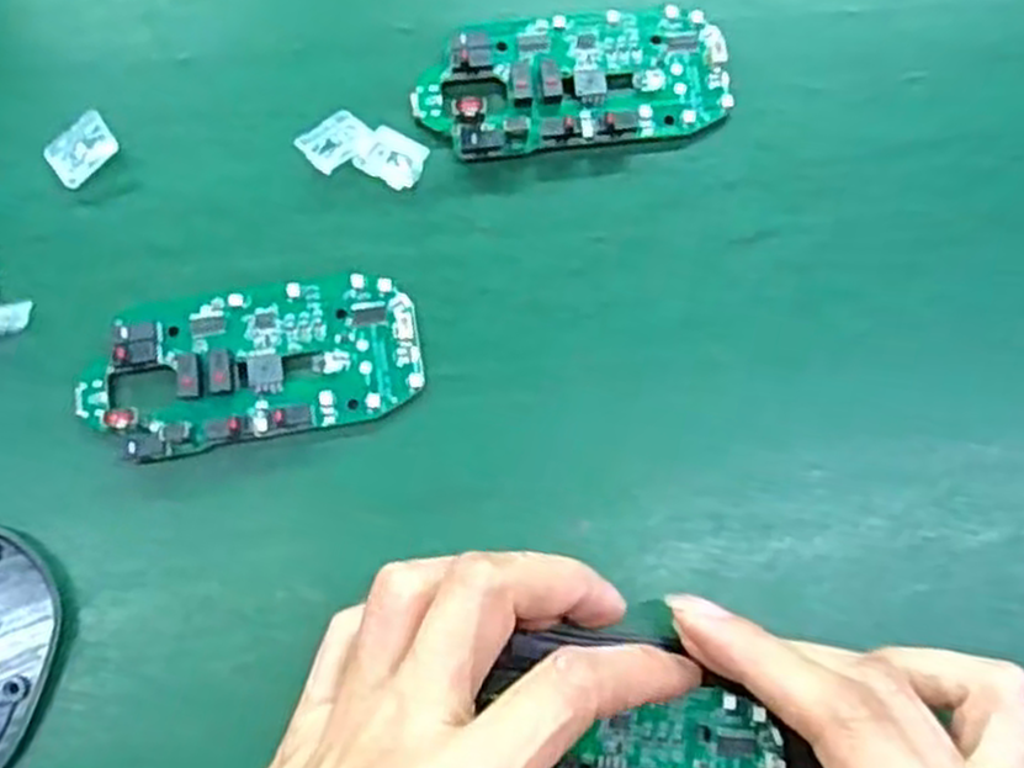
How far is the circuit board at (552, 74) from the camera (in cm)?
30.4
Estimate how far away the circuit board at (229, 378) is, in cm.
28.6
